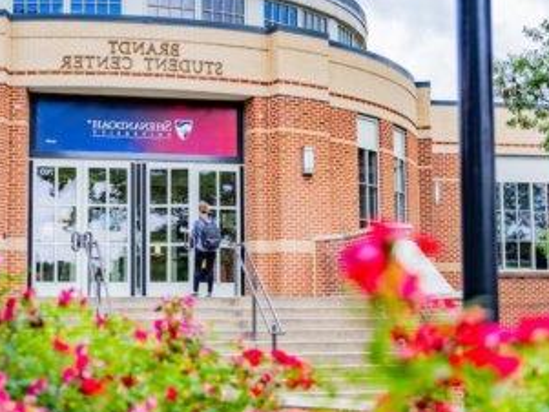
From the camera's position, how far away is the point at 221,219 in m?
21.2

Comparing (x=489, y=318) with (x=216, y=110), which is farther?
(x=216, y=110)

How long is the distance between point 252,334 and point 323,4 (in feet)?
54.5

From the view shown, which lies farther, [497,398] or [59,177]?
[59,177]

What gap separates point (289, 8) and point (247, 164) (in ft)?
30.9

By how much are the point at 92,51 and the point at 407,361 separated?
60.5ft

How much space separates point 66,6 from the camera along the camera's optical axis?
1049 inches

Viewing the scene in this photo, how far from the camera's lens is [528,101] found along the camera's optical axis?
74.0 ft

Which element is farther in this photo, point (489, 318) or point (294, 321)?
point (294, 321)

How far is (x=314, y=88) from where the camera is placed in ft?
70.3

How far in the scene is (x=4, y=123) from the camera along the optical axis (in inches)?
776

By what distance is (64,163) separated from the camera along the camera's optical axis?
20.4 metres

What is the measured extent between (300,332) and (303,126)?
5855 millimetres

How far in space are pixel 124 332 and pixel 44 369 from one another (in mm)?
638

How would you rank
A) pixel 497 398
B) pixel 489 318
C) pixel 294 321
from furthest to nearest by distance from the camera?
pixel 294 321 → pixel 489 318 → pixel 497 398

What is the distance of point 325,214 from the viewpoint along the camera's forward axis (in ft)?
69.8

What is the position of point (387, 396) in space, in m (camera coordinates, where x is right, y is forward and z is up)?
(0.26, 2.46, -0.44)

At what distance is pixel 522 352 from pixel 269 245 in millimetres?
17632

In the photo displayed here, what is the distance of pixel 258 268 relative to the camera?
20539 millimetres

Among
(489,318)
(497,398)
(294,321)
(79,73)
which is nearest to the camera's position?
(497,398)

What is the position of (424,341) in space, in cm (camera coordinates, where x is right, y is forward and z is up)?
(43, 310, -39)

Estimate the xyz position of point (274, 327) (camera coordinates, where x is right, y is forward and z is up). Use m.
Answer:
(0.00, 13.71, -1.57)

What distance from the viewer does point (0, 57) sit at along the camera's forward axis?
65.1ft
